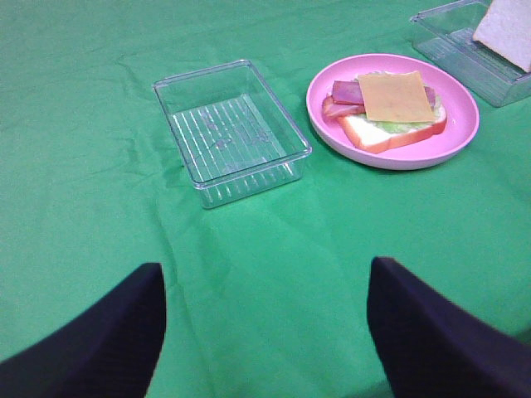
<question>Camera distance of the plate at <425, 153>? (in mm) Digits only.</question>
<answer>495</answer>
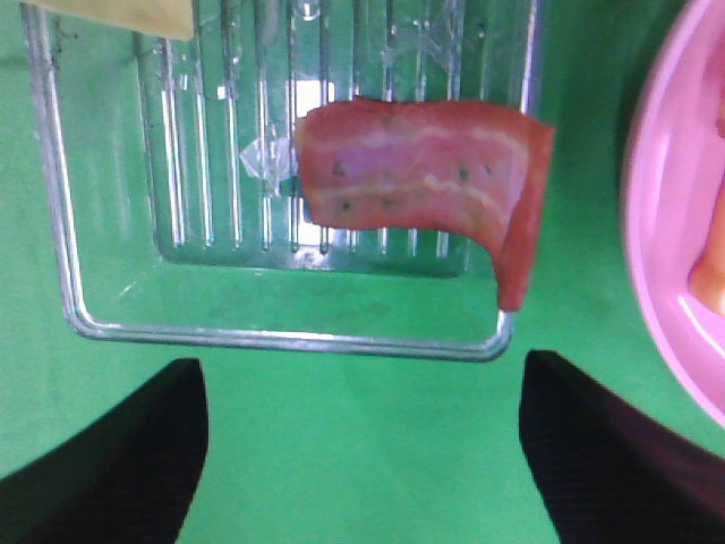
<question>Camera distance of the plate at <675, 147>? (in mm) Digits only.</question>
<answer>183</answer>
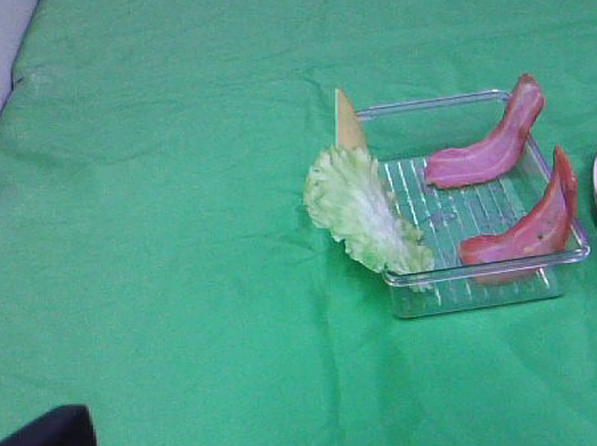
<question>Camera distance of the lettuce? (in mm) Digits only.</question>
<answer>437</answer>
